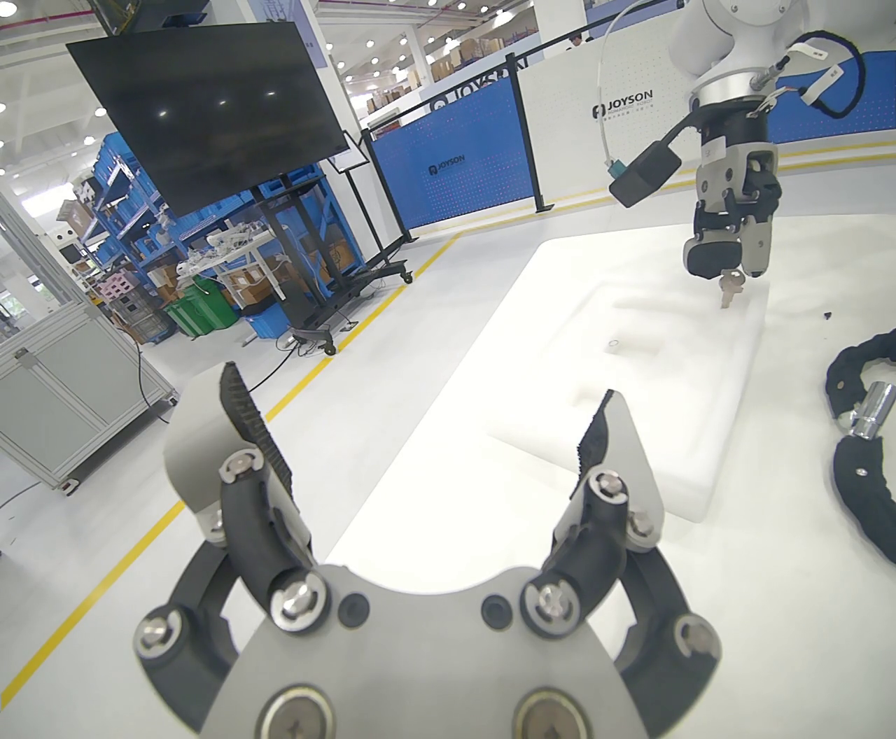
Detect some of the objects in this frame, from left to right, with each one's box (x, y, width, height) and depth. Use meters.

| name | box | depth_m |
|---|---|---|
| cardboard box | [56, 200, 37, 37] | 3.656 |
| black flat-screen monitor | [68, 22, 278, 194] | 1.658 |
| blue storage rack | [81, 133, 283, 164] | 3.281 |
| cardboard box | [148, 265, 30, 23] | 4.147 |
| cardboard box | [156, 285, 27, 19] | 4.298 |
| green plastic bin | [163, 297, 52, 40] | 3.952 |
| green plastic bin | [184, 277, 54, 52] | 3.685 |
| cardboard box | [227, 265, 41, 25] | 2.801 |
| cardboard box | [239, 279, 34, 26] | 2.804 |
| blue plastic bin | [246, 304, 43, 35] | 2.793 |
| black monitor stand | [251, 175, 162, 181] | 2.334 |
| blue partition panel | [373, 78, 160, 150] | 2.988 |
| cardboard box | [431, 57, 23, 24] | 3.841 |
| cardboard box | [457, 38, 29, 24] | 3.764 |
| white partition panel | [519, 13, 180, 189] | 2.173 |

